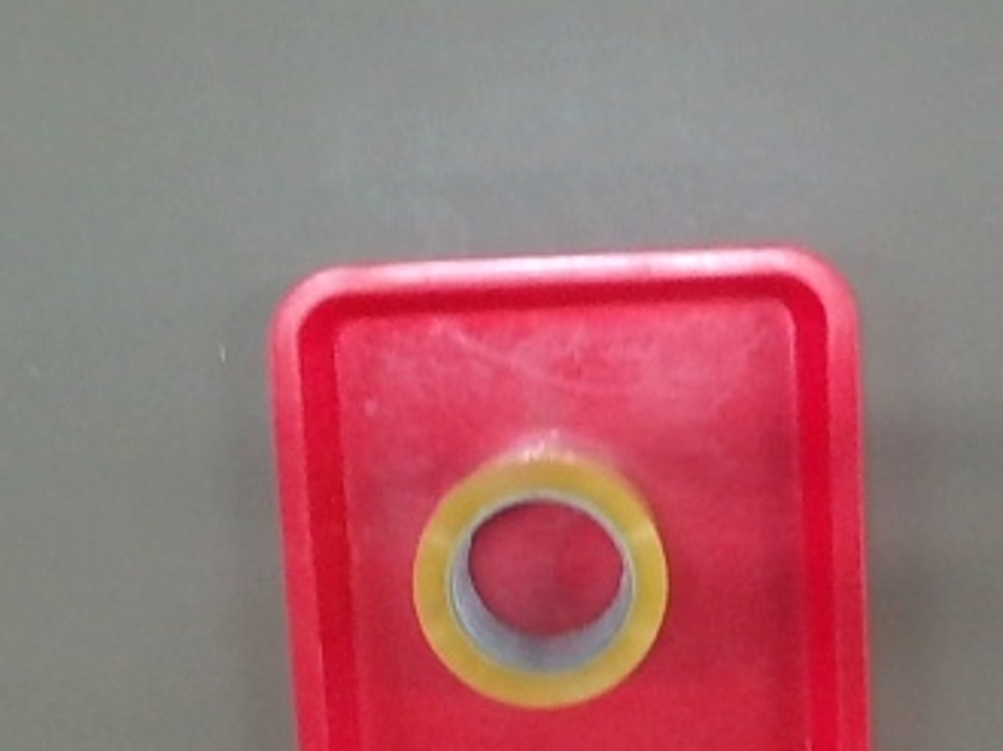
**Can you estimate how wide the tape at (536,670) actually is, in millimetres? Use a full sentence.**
The real-world width of the tape at (536,670) is close to 111mm.

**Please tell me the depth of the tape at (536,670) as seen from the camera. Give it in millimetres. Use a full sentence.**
From the look of it, the tape at (536,670) is 525mm from the camera.

